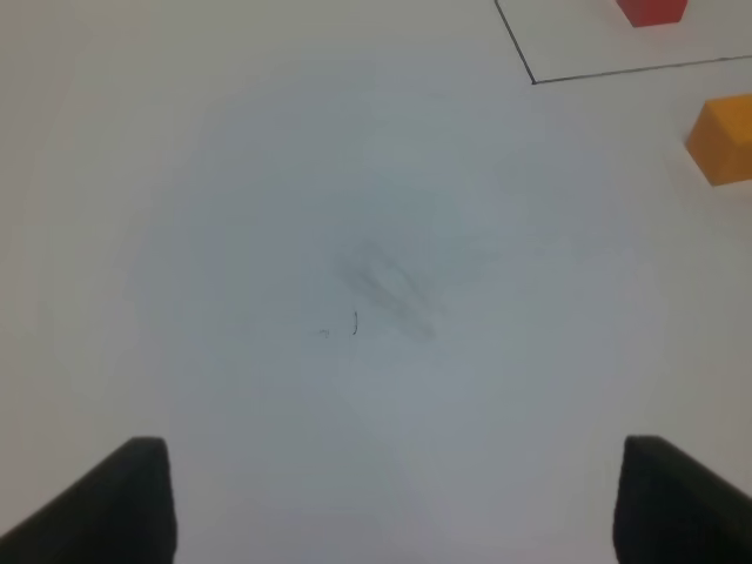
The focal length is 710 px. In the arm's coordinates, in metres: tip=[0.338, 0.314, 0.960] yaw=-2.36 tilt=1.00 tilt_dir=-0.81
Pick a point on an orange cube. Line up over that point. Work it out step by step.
Orange cube: at (723, 139)
Spot straight below the gripper: below the image
Gap right in the image ≈ 0.218 m
Gap up in the image ≈ 0.281 m
Image right, in the arm's axes = (cos(yaw), sin(yaw)) = (cos(-2.36), sin(-2.36)) = (-0.710, -0.704)
Image up, in the arm's axes = (-sin(yaw), cos(yaw)) = (0.704, -0.710)
Move = gap right * image right + gap up * image up = 0.218 * (-0.710, -0.704) + 0.281 * (0.704, -0.710) = (0.043, -0.353) m
New position = tip + move = (0.338, 0.314) + (0.043, -0.353) = (0.381, -0.039) m
Length of the move = sqrt(0.043^2 + (-0.353)^2) = 0.356 m
Lined up before the move (within 0.02 m)? 0.356 >= 0.02, so no
